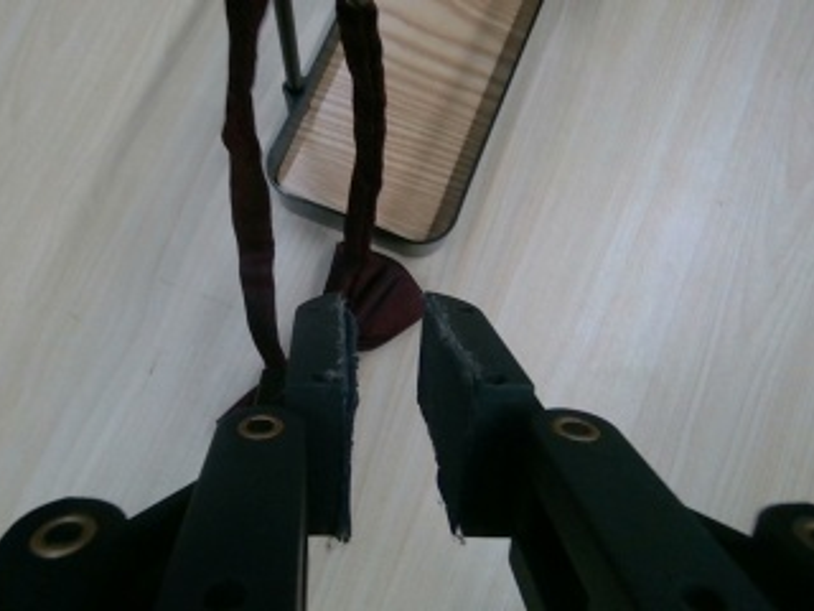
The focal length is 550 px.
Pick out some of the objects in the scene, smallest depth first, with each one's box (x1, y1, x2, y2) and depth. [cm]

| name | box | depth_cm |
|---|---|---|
| dark maroon fabric strap | [326, 0, 425, 349] | 27.8 |
| wooden tray | [267, 0, 542, 244] | 30.1 |

